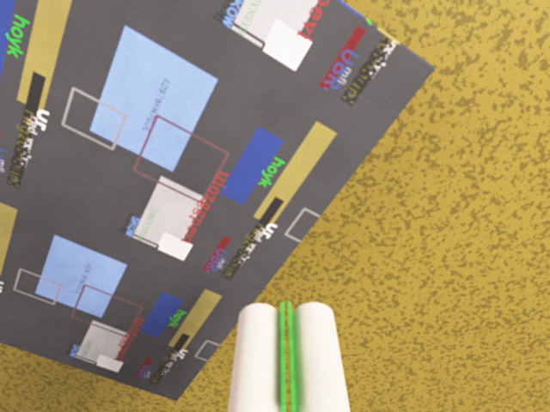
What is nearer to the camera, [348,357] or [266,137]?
[266,137]

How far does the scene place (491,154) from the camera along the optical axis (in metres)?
0.201

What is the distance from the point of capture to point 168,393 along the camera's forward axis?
0.233m

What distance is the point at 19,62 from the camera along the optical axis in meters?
0.131

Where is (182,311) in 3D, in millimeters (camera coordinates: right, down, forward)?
(-49, 56, 195)

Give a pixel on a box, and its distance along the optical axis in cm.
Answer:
(173, 166), 15.1 cm

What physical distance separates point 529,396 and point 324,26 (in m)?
0.358

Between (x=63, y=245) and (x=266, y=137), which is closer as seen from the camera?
(x=266, y=137)

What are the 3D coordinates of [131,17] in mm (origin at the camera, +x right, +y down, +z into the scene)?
(-48, -64, 123)

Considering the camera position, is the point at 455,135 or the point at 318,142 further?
the point at 455,135

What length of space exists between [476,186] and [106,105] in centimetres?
19.6

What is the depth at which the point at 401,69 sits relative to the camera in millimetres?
130

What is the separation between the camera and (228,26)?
0.124m

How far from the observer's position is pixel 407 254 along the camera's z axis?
0.237m

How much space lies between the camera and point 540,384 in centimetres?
30.5

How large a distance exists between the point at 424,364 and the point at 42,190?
292 millimetres

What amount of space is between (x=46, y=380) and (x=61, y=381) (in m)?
0.012

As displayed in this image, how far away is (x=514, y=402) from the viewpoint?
0.318 metres
